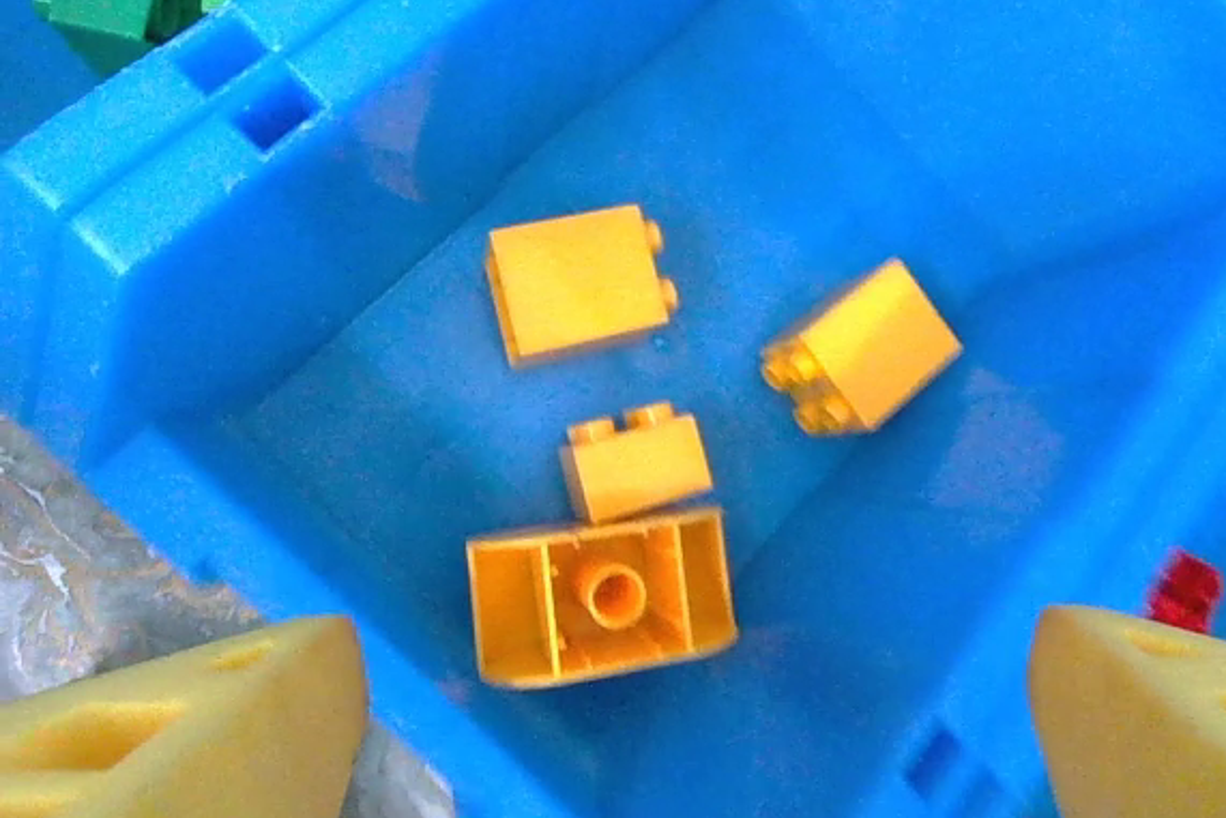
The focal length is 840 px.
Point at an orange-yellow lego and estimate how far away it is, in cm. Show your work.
Location: (574, 604)
Edge pixels: (474, 617), (727, 583)
Size in pixels = sqrt((727 - 474)**2 + (617 - 583)**2) = 255 px
Physical size ~ 6.1 cm
Depth = focal length * physical size / size in pixels = 840 * 6.1 / 255 = 20.1 cm
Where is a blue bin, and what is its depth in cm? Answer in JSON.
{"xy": [960, 50], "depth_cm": 23.5}
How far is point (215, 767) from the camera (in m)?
0.067
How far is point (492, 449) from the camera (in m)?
0.227
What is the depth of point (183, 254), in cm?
12.0
